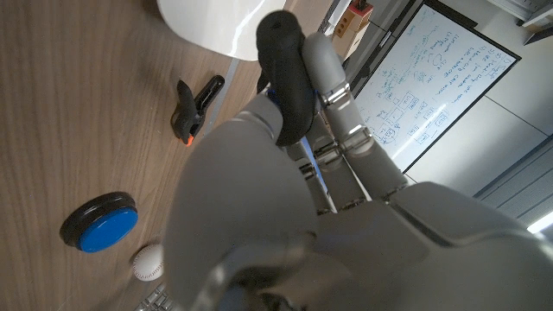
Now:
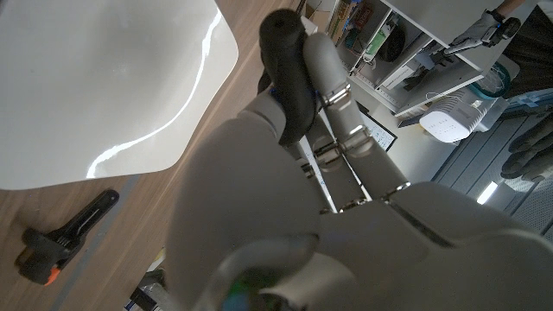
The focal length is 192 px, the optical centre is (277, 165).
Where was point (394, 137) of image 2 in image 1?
[515, 59]
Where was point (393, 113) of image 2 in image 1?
[521, 22]
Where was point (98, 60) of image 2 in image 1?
out of view
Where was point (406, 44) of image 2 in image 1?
out of view
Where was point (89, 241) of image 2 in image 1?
[205, 125]
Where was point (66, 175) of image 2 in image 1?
[197, 36]
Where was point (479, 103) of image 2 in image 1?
out of view
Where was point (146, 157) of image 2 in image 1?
[243, 41]
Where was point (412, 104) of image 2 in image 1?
out of view
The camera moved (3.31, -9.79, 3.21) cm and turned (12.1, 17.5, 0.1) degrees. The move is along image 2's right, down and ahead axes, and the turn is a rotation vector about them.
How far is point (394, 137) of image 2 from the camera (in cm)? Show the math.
Same point in image 1: (515, 59)
Lens distortion: small, but non-square pixels can throw off triangulation
Depth ≈ 191.2 cm
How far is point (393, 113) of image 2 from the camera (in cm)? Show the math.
Same point in image 1: (521, 22)
Lens distortion: small, but non-square pixels can throw off triangulation
Depth ≈ 205.4 cm
